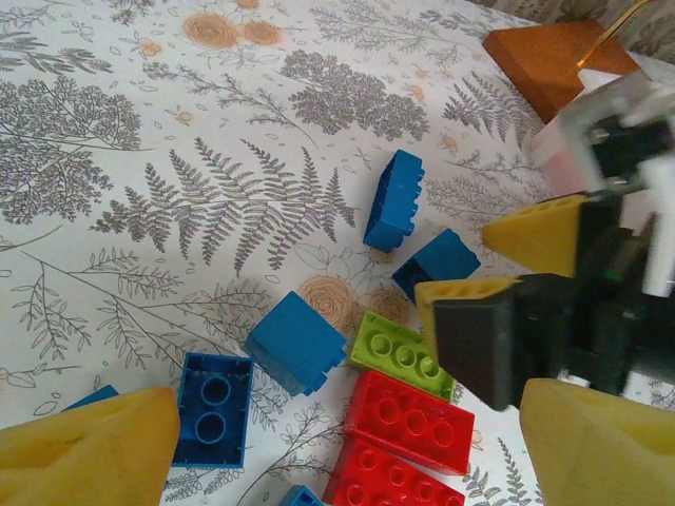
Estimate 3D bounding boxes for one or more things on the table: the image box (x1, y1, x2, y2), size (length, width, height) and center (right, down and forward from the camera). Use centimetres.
1. blue toy brick: [244, 292, 346, 396], [4.2, 3.4, 3.1], [-2.3, 5.1, 21.3] cm
2. blue toy brick: [363, 150, 424, 252], [6.4, 2.6, 3.1], [3.6, -3.3, 27.9] cm

